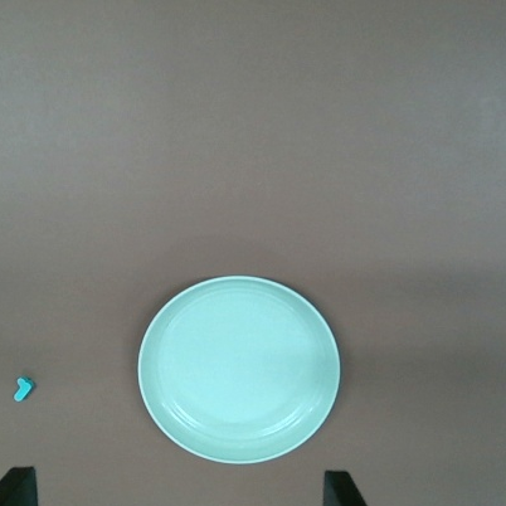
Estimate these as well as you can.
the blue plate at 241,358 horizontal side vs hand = right
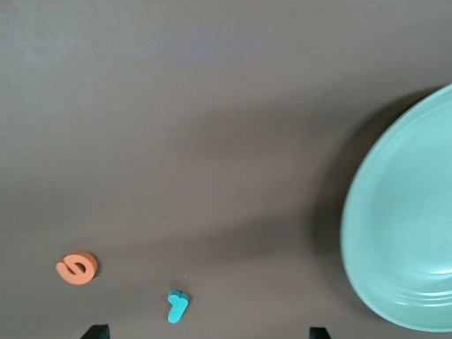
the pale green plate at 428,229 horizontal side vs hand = right
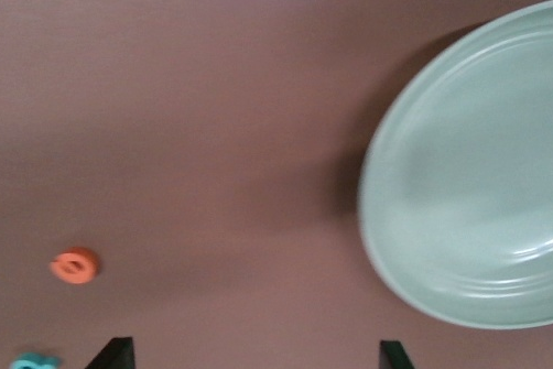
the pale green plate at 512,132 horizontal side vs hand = right
